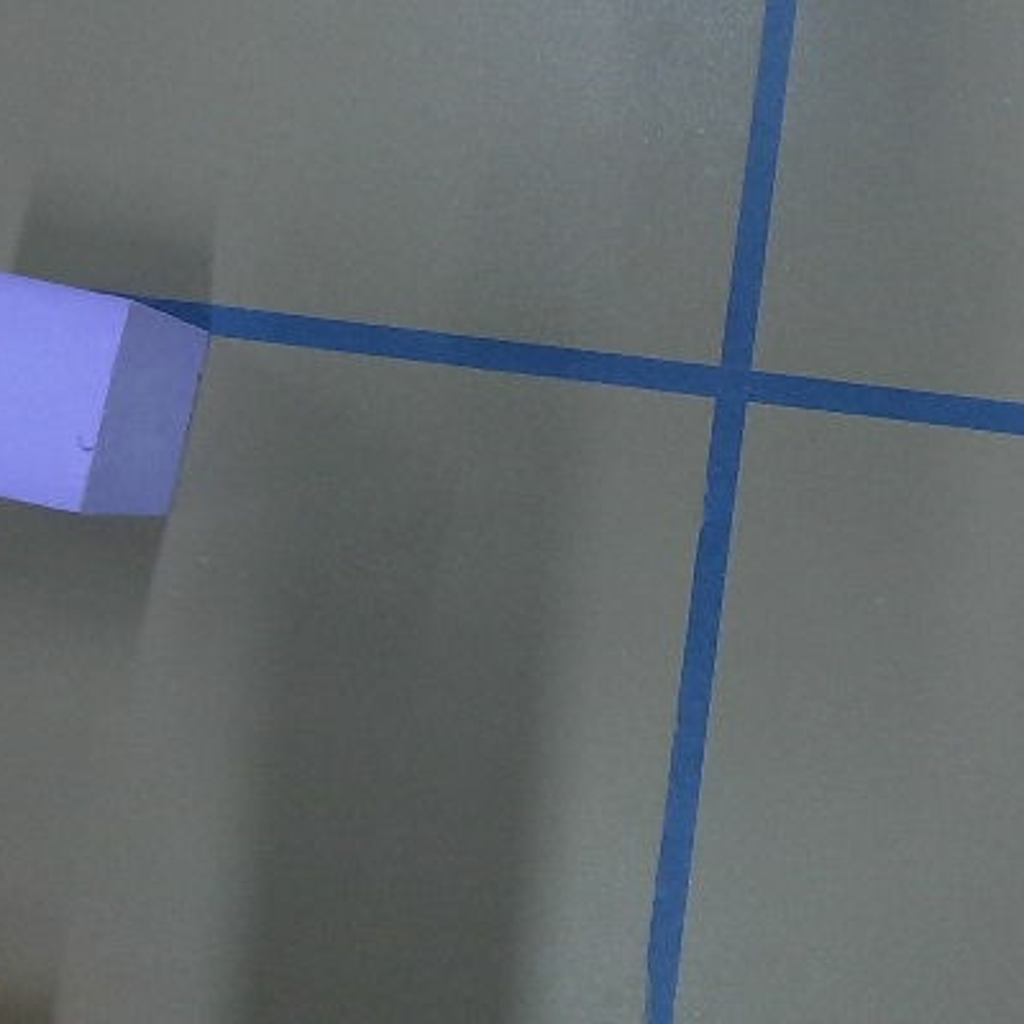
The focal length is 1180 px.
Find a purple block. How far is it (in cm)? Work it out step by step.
Pixel: (44, 395)
Opposite edges: (16, 498), (63, 288)
Apparent size = √((63 − 16)² + (498 − 288)²) = 215 px
Real size ≈ 5.8 cm
Distance from the camera = focal length × real size / apparent size = 1180 × 5.8 / 215 = 31.8 cm
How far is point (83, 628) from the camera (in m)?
0.374
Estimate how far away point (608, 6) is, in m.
0.395
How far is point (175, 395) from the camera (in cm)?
36.6
